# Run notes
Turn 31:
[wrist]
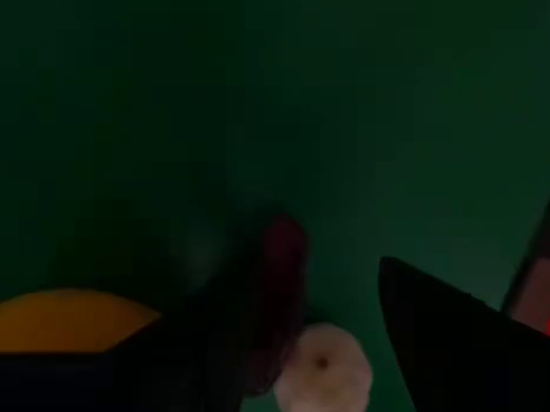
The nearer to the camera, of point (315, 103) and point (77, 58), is point (77, 58).
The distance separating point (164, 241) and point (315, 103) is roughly 7.0 cm.
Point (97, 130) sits 11.1 cm from the camera.
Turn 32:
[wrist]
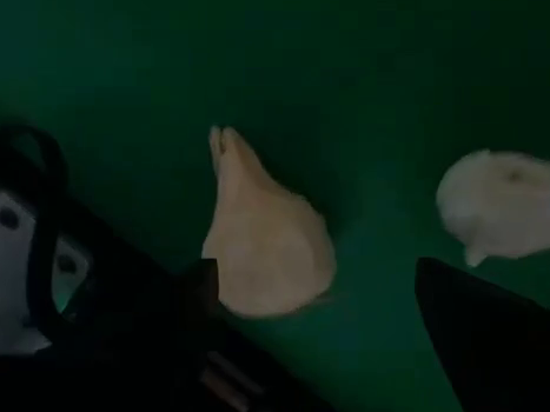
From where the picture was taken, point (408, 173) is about 14.5 cm away.
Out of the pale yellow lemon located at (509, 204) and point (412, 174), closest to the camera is the pale yellow lemon located at (509, 204).
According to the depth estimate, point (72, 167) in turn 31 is 11.4 cm from the camera.
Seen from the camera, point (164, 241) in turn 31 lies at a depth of 13.2 cm.
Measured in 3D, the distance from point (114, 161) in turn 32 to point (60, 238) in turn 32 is 4.8 cm.
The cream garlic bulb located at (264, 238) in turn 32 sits 13.8 cm from the camera.
